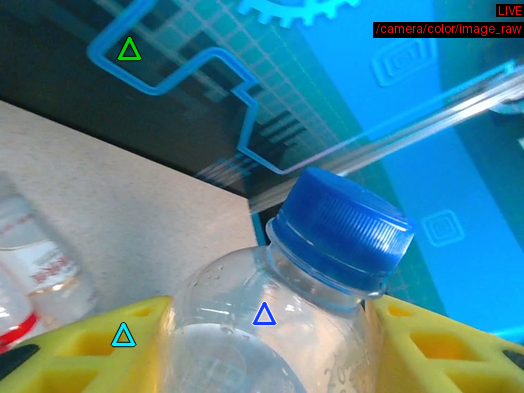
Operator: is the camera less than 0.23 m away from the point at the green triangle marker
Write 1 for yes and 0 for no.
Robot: 0
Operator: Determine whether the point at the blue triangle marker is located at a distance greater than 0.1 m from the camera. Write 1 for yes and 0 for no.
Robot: 0
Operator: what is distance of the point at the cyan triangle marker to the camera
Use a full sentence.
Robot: In camera coordinates, the point at the cyan triangle marker has a depth of 0.069 m.
